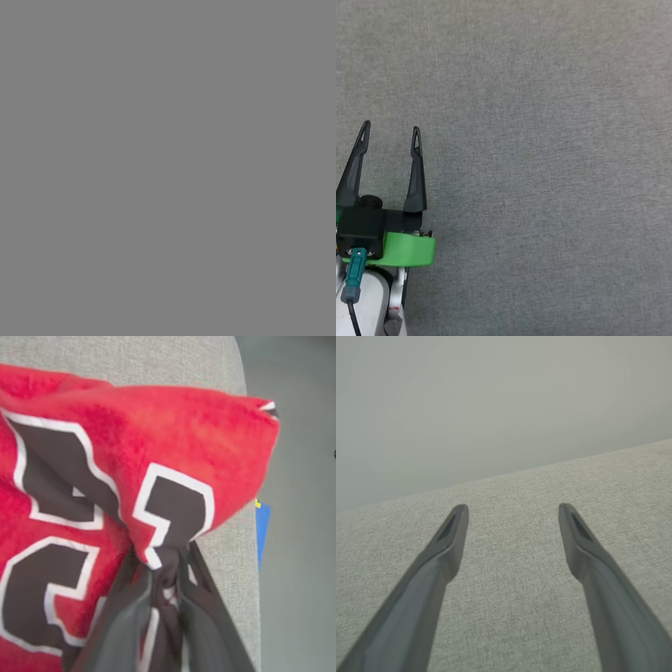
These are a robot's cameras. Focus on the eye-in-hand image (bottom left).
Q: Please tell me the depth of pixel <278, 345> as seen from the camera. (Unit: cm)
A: 119.2 centimetres.
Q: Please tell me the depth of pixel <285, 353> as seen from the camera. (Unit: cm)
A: 119.8 centimetres.
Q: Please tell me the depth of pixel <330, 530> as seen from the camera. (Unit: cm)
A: 108.7 centimetres.
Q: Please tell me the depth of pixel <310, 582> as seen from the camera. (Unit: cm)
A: 100.5 centimetres.
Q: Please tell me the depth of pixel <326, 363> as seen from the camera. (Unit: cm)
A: 127.4 centimetres.
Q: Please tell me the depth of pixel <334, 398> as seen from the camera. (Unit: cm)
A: 124.4 centimetres.
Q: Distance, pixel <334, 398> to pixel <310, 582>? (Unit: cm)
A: 71.0 centimetres.
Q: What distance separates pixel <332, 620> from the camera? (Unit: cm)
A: 100.8 centimetres.
